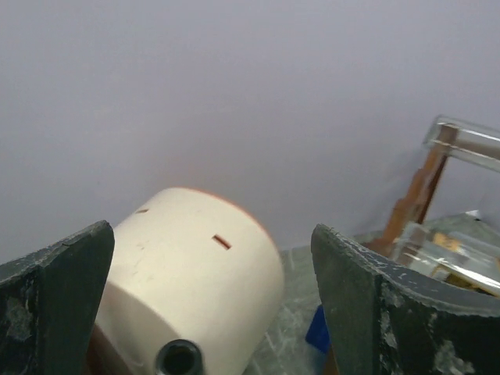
distance, fingertips to the wine rack at (413, 191): 396 millimeters
